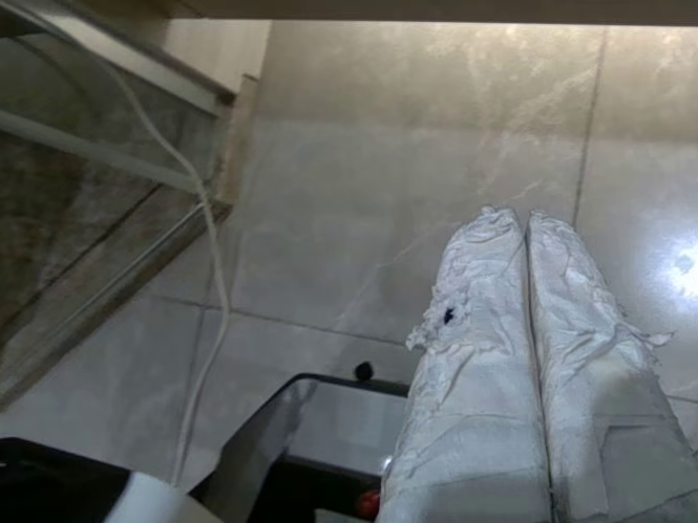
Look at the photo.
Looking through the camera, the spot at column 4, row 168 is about 54.5 inches away.
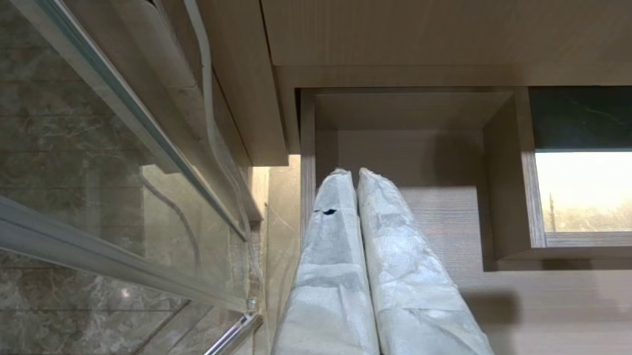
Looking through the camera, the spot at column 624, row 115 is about 29.7 inches away.
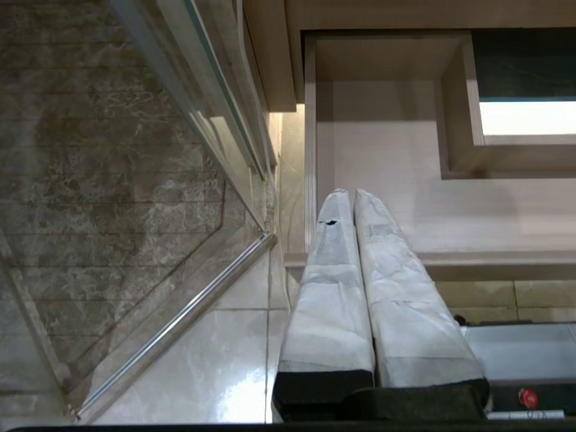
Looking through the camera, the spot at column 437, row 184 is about 27.1 inches away.
